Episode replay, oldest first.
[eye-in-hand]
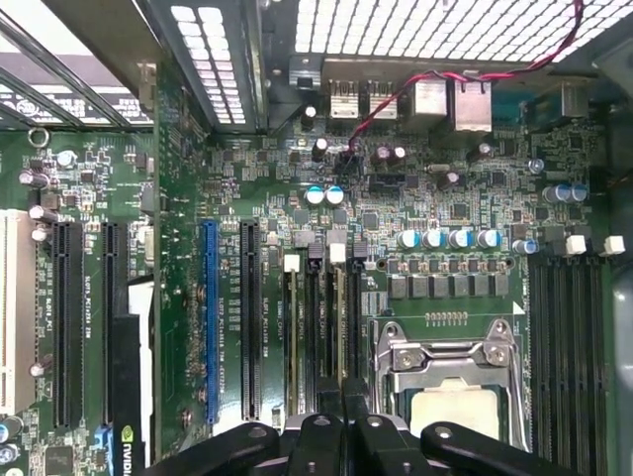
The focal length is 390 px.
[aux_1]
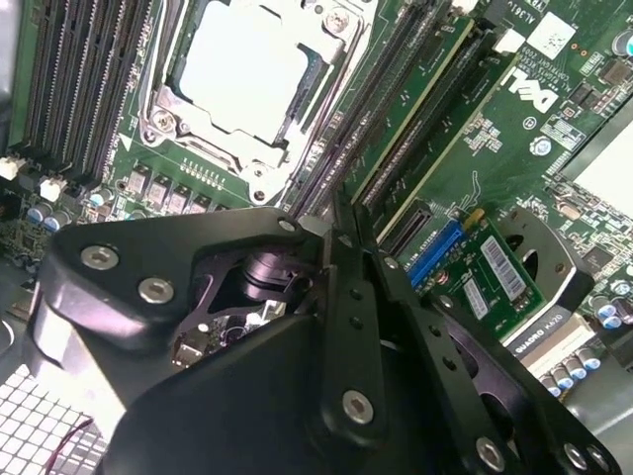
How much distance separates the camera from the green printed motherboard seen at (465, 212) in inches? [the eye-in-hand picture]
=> 7.7 inches
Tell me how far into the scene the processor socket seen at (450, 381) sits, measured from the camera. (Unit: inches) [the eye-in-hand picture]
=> 7.4 inches
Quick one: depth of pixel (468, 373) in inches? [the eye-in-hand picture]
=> 7.4 inches
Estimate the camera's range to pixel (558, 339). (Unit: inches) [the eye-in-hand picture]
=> 7.6 inches
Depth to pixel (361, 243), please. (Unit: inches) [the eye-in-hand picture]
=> 6.8 inches
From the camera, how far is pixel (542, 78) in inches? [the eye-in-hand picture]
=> 6.8 inches
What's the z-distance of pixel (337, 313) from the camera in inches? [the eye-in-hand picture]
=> 7.4 inches
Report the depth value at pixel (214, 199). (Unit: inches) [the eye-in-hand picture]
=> 7.3 inches
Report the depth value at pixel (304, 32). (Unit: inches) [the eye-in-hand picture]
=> 5.4 inches
